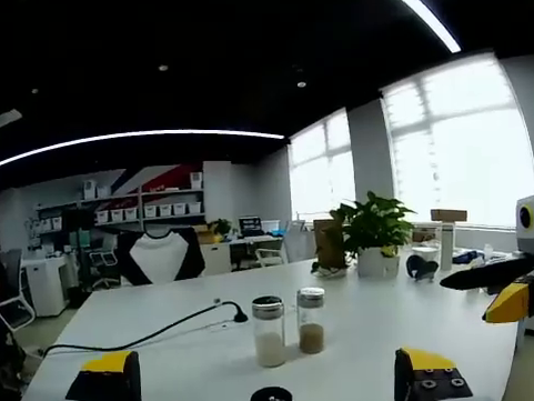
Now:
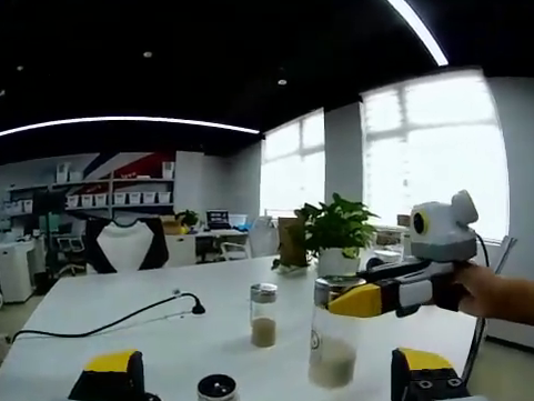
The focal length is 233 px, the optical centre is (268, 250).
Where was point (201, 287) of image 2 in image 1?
[241, 294]
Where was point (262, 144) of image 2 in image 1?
[288, 149]
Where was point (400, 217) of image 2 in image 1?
[433, 211]
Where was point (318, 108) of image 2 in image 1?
[340, 108]
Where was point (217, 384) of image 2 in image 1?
[271, 398]
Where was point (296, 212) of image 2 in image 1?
[332, 213]
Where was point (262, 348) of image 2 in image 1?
[311, 354]
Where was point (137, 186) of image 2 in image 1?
[166, 198]
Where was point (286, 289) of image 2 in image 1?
[330, 292]
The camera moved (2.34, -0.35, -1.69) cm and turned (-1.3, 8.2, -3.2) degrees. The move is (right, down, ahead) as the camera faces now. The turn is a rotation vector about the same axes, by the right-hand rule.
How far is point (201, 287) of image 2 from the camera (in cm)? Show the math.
In image 1: (241, 294)
Lens distortion: small
Without the rotation = (241, 294) rotated by (1.3, -8.2, 3.2) degrees = (204, 287)
Disparity in x = 204 − 201 = 3 px, too small to triangulate
Depth ≈ 83.2 cm
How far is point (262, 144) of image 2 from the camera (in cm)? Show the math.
In image 1: (288, 149)
Lens distortion: too large to triangulate
Depth ≈ 431.9 cm
